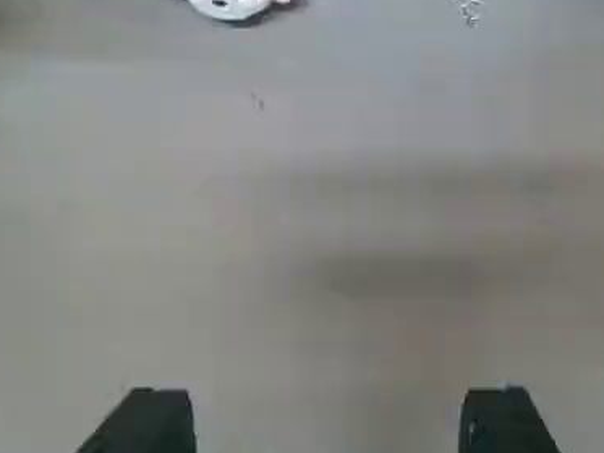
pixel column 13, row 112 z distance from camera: 59 cm
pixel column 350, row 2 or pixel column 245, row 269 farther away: pixel column 245, row 269
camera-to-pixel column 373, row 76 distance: 54 cm
